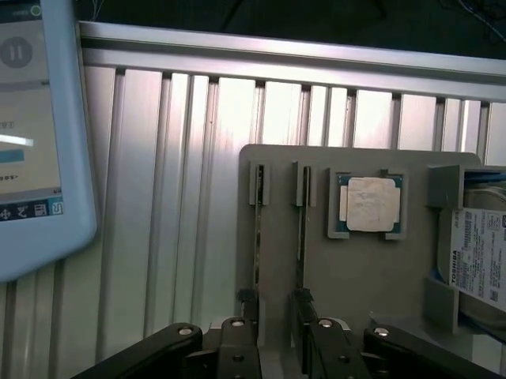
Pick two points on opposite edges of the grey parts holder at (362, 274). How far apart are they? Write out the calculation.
True span ≈ 16.6 cm
Edge pixels: (238, 245), (433, 253)
Apparent span = √((433 - 238)² + (253 - 245)²) = 195 px
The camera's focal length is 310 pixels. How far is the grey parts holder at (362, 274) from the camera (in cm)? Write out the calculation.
Depth = focal length · true span / apparent span = 310 · 16.6 / 195 = 26.4 cm
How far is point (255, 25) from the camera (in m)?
1.06
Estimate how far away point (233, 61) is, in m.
0.27
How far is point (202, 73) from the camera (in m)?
0.27
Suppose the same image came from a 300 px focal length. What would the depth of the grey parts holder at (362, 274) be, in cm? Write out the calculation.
Depth = focal length · true span / apparent span = 300 · 16.6 / 195 = 25.5 cm
